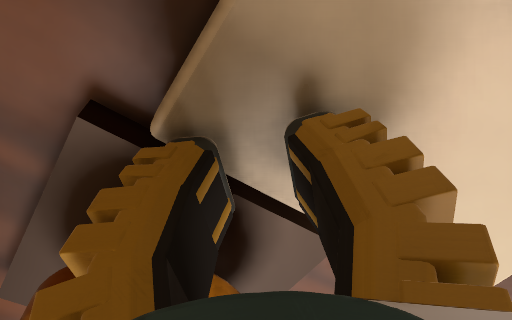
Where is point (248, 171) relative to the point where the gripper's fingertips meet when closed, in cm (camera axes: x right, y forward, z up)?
(-0.4, 2.0, 0.3)

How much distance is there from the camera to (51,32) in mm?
125

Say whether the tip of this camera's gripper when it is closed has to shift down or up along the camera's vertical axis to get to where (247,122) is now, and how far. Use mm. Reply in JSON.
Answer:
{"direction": "up", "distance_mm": 21}

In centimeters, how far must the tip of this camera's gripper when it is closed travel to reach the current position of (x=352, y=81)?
4.5

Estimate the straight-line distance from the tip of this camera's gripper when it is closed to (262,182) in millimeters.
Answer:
23

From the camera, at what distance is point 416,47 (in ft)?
0.370

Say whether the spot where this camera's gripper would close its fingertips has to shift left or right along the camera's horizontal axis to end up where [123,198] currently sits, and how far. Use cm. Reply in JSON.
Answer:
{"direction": "left", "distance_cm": 3.5}

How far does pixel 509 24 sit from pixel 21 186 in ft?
0.632

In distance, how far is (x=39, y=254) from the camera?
0.548ft

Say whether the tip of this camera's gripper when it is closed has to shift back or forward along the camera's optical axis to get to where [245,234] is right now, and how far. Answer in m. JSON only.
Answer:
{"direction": "forward", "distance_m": 0.044}

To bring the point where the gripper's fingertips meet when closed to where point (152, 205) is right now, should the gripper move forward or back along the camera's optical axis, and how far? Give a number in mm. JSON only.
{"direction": "back", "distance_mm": 26}

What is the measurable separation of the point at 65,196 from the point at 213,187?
72mm

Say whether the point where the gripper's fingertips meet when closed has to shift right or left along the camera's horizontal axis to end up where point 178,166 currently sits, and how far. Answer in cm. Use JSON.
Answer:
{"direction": "left", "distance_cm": 2.3}

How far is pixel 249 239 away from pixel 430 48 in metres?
0.103

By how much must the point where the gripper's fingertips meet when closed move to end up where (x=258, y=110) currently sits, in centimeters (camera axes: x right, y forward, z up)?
(0.0, 0.6, 2.4)

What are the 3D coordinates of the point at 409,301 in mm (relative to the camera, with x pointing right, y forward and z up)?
(24, 58, -22)

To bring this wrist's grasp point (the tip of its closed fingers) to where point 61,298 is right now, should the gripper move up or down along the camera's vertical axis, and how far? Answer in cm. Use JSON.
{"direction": "down", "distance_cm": 1.9}

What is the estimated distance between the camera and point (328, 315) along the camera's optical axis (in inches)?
1.69

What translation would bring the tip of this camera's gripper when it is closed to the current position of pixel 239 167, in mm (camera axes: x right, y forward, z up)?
(-7, 19, 5)

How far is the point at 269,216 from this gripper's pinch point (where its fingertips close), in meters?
0.042
